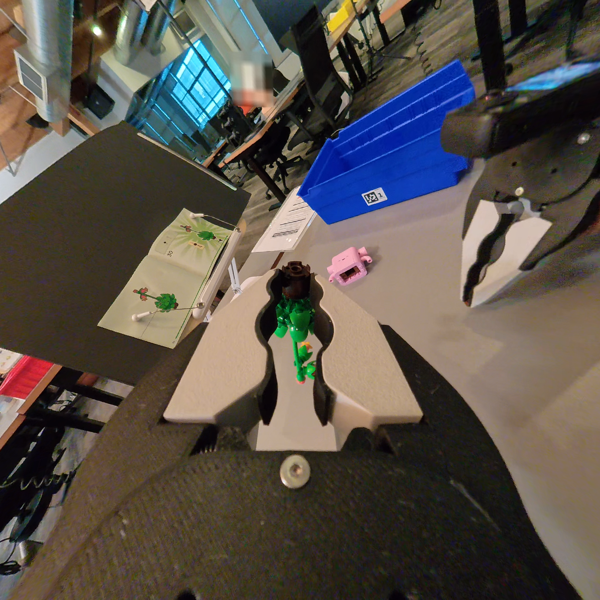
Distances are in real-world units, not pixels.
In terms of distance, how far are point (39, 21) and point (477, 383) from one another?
5015 millimetres

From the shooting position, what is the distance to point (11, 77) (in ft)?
12.264

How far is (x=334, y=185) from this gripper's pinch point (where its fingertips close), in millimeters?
386

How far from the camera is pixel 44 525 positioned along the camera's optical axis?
6.647 ft

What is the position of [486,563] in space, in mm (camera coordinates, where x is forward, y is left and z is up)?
(40, -29, -41)

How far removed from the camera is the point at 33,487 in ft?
4.081

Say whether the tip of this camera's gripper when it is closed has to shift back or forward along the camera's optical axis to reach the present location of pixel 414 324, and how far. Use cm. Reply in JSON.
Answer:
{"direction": "forward", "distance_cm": 16.4}

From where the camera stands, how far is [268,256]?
2.274 ft

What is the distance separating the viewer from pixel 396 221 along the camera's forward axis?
448 millimetres

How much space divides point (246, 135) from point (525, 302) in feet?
8.526

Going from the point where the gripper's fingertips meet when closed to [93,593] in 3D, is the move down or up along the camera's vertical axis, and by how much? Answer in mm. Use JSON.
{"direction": "down", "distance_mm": 57}

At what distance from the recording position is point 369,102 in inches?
117.58

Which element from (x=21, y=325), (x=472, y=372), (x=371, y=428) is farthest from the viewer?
(x=21, y=325)

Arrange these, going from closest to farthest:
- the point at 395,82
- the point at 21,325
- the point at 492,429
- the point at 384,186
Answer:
the point at 492,429
the point at 21,325
the point at 384,186
the point at 395,82

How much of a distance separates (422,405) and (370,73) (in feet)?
14.898

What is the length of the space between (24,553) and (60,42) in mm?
5134

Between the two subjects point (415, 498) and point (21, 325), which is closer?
point (415, 498)

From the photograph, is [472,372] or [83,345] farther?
[83,345]

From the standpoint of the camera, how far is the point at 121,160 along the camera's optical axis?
463 millimetres

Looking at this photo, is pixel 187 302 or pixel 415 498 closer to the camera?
pixel 415 498

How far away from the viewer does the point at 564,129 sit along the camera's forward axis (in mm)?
172

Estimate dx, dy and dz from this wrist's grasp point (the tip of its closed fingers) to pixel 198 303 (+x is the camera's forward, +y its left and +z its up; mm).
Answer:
(254, 164, -20)

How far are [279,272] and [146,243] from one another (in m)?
0.387

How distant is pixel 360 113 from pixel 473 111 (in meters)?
3.510

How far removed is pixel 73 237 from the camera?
0.373 metres

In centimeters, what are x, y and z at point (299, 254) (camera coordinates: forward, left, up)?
(59.5, 0.1, 10.7)

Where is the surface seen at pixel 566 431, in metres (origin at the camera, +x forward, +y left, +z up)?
(0.192, -0.203, -0.100)
